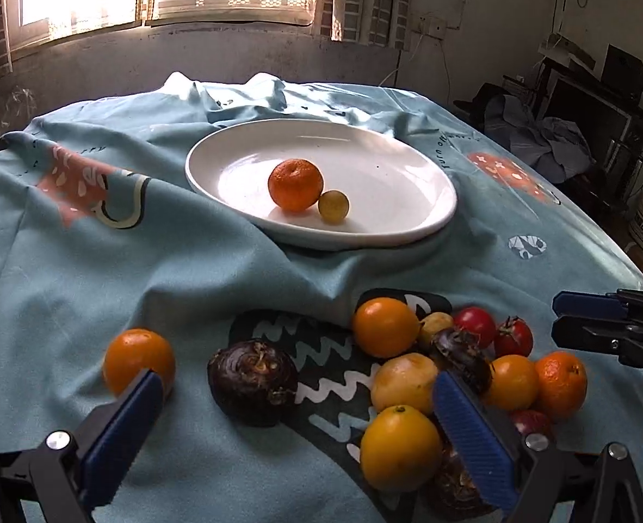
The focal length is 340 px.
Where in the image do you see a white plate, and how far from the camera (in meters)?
(406, 235), 0.224 meters

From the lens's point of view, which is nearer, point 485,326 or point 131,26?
point 485,326

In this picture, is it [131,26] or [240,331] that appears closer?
[240,331]

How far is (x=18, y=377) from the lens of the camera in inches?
4.83

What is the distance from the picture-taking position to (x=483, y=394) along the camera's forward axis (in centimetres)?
15.2

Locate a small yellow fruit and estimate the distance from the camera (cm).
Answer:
(333, 207), 26.1 cm

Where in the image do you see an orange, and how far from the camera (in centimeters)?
[136,358], 13.3 centimeters

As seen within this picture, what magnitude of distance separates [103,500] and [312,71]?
1.238 meters

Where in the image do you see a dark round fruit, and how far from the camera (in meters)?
[253,382], 0.143 meters

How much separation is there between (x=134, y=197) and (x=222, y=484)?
20.4 centimetres

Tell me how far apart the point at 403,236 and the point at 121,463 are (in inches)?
8.04

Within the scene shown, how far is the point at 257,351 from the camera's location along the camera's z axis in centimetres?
15.9

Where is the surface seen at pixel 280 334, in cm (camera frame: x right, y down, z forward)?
(-2.4, 4.3, 19.5)

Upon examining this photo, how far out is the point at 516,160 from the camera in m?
0.531

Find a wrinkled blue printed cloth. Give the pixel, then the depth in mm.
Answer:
(25, 268), 174 mm

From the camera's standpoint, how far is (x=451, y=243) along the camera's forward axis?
0.285 meters

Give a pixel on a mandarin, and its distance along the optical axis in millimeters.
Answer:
[295,185], 262 millimeters

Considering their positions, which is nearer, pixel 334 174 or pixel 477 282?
pixel 477 282

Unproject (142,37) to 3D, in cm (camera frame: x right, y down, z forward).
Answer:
(-53.5, -70.7, 75.1)

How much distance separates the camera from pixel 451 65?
3.825 ft

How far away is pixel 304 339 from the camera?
0.644 ft

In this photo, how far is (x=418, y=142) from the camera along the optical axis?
1.504 ft

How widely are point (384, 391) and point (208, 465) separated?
91 mm
